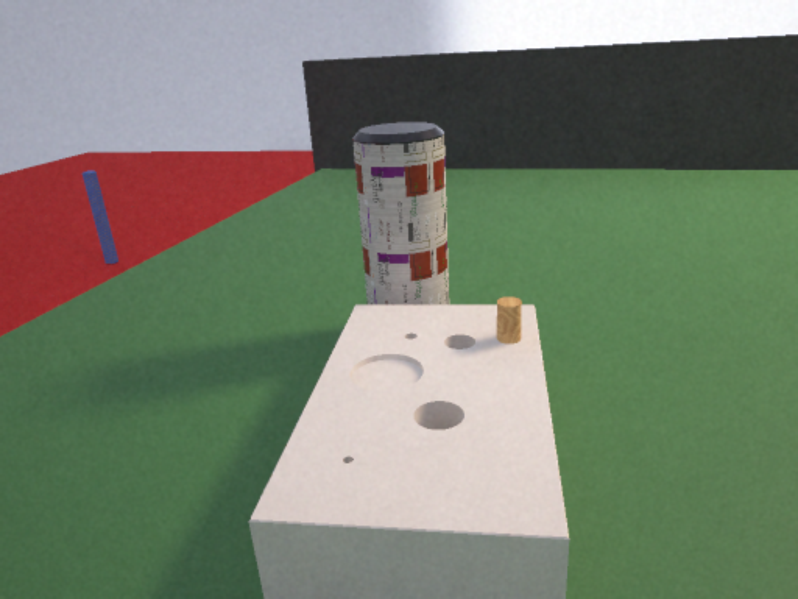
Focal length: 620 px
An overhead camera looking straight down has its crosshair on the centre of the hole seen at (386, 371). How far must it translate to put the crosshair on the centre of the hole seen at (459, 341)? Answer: roughly 45mm
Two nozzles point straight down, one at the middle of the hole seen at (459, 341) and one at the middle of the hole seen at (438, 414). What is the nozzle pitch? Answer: roughly 66mm
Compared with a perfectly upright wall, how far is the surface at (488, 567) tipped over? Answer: roughly 0°
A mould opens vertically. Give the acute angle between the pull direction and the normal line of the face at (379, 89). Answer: roughly 90°
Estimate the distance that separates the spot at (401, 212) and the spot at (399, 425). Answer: roughly 141mm
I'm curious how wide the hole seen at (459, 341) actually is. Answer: roughly 16mm
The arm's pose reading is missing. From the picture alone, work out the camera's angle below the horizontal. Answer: roughly 23°
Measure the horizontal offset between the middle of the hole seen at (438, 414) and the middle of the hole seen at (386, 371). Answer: roughly 44mm
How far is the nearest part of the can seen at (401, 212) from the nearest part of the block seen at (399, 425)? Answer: roughly 10mm
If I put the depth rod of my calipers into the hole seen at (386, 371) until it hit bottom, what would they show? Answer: roughly 3mm
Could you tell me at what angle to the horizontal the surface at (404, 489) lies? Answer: roughly 0°
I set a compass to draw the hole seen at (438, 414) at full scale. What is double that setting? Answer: roughly 21mm
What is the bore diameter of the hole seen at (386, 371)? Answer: roughly 35mm
